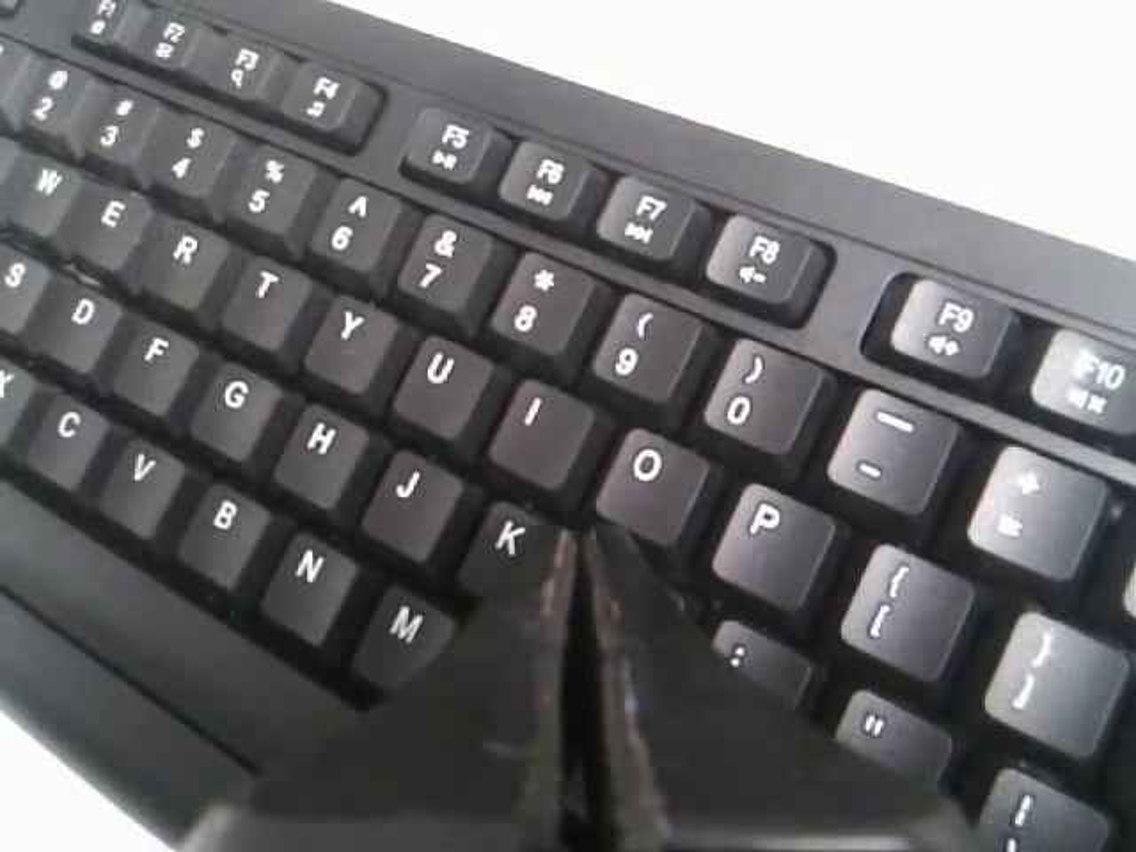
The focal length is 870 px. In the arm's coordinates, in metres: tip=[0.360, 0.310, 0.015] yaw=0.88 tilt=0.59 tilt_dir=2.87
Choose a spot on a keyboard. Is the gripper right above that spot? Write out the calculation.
Keyboard: pixel (361, 311)
Spot straight below the gripper: (593, 630)
Gap right in the picture ≈ -0.042 m
Gap up in the picture ≈ 0.051 m
Picture right, in the arm's axes = (cos(yaw), sin(yaw)) = (cos(0.88), sin(0.88)) = (0.637, 0.771)
Picture up, in the arm's axes = (-sin(yaw), cos(yaw)) = (-0.771, 0.637)
Move = gap right × picture right + gap up × picture up = -0.042 × (0.637, 0.771) + 0.051 × (-0.771, 0.637) = (-0.066, 0.000) m
Target = tip + move = (0.360, 0.310) + (-0.066, 0.000) = (0.294, 0.310) m
Length of the move = √((-0.066)² + 0.000²) = 0.066 m
Lined up (within 0.02 m)? 0.066 ≥ 0.02, so no
